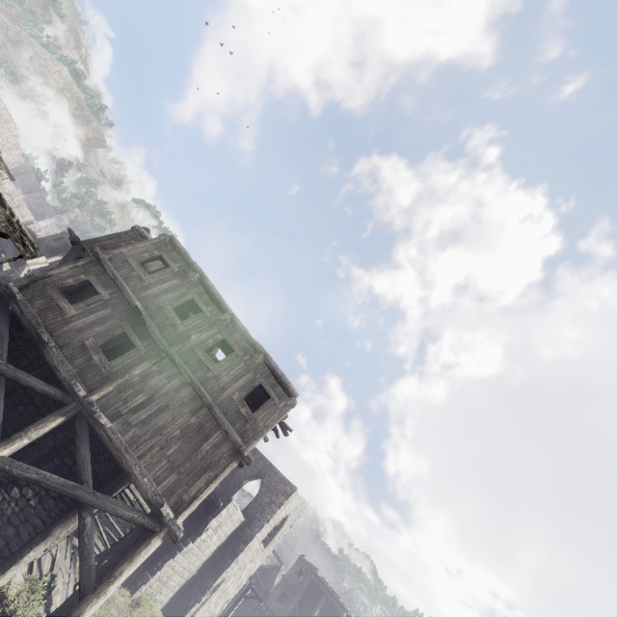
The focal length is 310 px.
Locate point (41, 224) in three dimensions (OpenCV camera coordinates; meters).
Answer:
(-44.50, -14.08, 51.50)

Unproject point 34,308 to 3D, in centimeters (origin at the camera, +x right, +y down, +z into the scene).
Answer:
(-902, -2, 1014)

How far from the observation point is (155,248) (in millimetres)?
12906

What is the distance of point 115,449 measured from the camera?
9414mm

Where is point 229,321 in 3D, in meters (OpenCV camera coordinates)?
(-3.29, 0.54, 12.90)

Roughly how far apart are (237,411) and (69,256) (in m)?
10.1

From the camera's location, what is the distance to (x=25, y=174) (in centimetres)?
5441

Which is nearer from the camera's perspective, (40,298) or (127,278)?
(40,298)

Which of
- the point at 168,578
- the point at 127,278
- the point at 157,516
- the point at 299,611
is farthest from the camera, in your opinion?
the point at 299,611

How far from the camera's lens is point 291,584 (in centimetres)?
3394

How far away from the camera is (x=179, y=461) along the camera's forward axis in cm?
1005

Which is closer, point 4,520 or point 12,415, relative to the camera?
point 4,520

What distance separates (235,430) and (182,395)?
2263 millimetres

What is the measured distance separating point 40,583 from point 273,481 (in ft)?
60.0

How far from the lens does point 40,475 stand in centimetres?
848

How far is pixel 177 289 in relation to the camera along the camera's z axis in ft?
41.3

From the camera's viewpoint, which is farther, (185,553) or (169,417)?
(185,553)

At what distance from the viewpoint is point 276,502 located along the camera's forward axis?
25.5 meters

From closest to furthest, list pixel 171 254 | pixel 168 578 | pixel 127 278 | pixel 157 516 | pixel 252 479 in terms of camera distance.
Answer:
pixel 157 516
pixel 127 278
pixel 171 254
pixel 168 578
pixel 252 479

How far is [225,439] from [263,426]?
1.46 meters

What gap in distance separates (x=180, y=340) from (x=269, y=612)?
40.6m

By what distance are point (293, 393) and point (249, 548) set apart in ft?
62.4

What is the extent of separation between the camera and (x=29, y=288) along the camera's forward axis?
33.9ft
